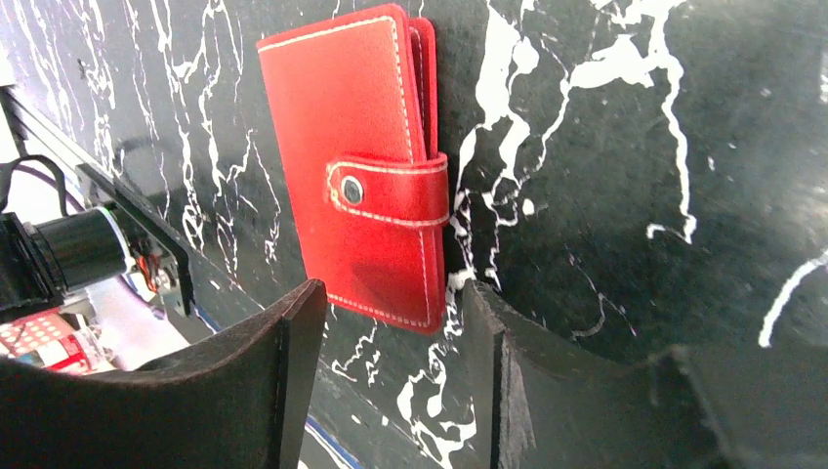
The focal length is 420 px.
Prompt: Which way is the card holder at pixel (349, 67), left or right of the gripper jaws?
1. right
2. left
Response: 2

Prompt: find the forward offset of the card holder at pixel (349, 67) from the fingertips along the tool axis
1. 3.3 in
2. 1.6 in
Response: 2

